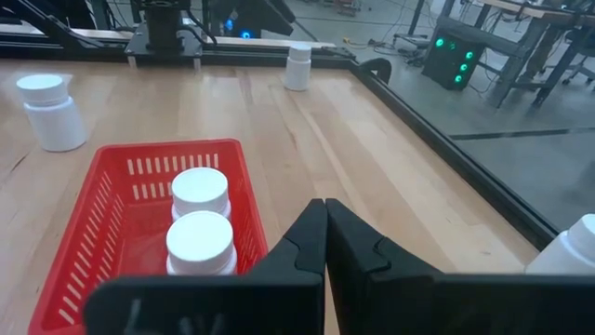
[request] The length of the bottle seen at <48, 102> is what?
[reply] The true length of the bottle seen at <48, 102>, not its pixel size, is 0.076 m.
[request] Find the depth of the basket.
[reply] Measured from the camera, the basket is 0.220 m away.
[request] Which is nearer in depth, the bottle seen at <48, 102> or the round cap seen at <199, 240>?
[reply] Between the bottle seen at <48, 102> and the round cap seen at <199, 240>, the lens is nearest to the round cap.
